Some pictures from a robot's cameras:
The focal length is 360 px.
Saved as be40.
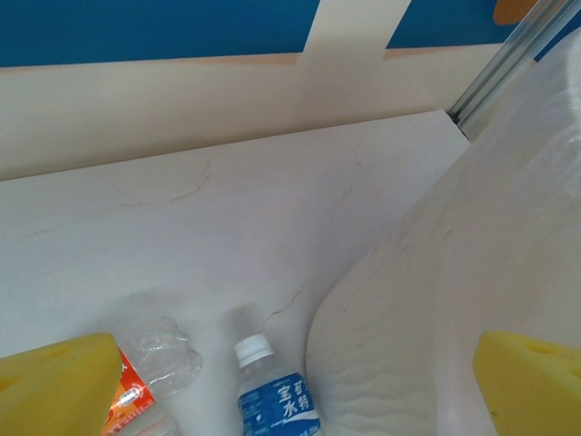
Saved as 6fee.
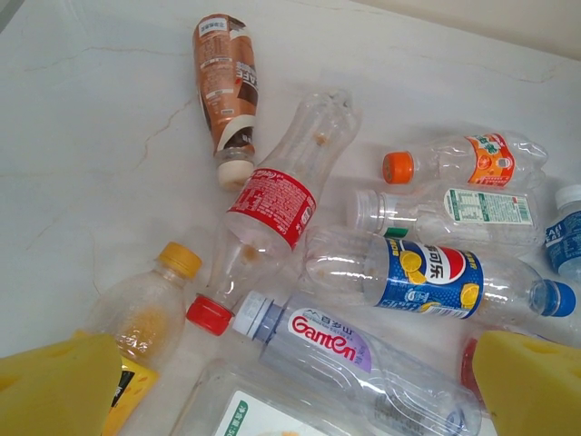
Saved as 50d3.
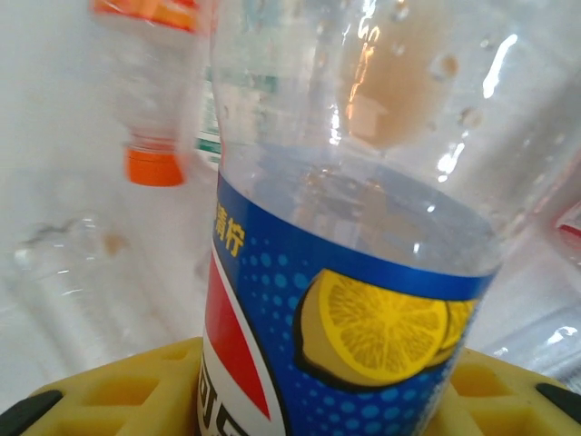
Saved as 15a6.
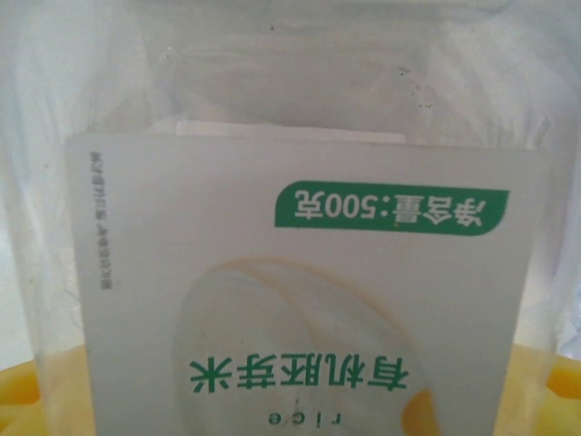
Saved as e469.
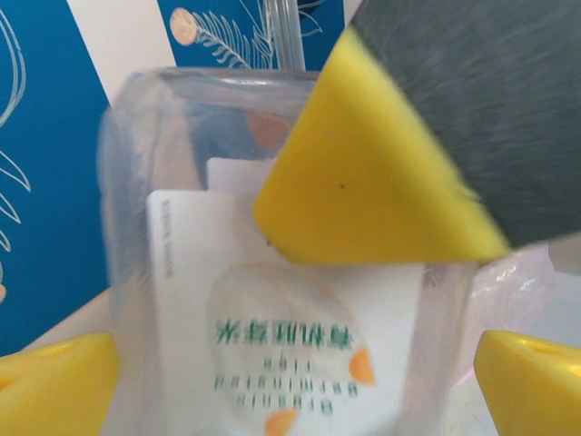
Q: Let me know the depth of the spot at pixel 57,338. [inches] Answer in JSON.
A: {"answer_in": 18.9}
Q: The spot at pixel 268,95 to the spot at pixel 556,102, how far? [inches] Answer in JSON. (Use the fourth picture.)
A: {"answer_in": 3.3}
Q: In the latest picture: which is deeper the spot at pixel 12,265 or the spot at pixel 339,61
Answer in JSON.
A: {"answer": "spot at pixel 12,265"}
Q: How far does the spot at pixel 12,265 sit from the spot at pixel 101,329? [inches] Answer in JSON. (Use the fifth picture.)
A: {"answer_in": 6.4}
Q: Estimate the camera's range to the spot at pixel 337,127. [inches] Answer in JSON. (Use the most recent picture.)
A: {"answer_in": 1.9}
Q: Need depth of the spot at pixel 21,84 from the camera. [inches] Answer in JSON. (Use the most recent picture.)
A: {"answer_in": 15.4}
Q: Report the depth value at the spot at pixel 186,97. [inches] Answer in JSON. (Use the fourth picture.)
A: {"answer_in": 4.0}
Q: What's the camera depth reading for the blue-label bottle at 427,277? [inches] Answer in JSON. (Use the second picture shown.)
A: {"answer_in": 10.4}
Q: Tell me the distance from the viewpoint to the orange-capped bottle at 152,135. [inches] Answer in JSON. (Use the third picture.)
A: {"answer_in": 6.7}
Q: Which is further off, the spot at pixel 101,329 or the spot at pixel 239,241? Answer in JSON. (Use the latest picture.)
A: {"answer": "spot at pixel 101,329"}
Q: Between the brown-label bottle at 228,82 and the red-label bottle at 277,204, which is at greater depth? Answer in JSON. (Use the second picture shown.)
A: {"answer": "brown-label bottle"}
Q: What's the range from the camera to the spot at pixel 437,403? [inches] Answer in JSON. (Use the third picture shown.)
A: {"answer_in": 2.2}
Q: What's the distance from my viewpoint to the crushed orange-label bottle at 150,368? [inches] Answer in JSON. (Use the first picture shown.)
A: {"answer_in": 10.6}
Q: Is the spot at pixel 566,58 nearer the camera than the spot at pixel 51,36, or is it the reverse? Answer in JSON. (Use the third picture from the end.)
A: {"answer": "spot at pixel 566,58"}
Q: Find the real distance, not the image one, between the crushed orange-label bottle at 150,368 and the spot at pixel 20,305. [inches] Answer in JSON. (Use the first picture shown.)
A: {"answer_in": 5.7}
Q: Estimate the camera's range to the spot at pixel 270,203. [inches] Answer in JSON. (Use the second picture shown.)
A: {"answer_in": 10.5}
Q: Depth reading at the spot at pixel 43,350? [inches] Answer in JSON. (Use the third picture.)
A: {"answer_in": 10.6}
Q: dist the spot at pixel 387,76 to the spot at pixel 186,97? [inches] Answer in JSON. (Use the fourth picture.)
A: {"answer_in": 2.3}
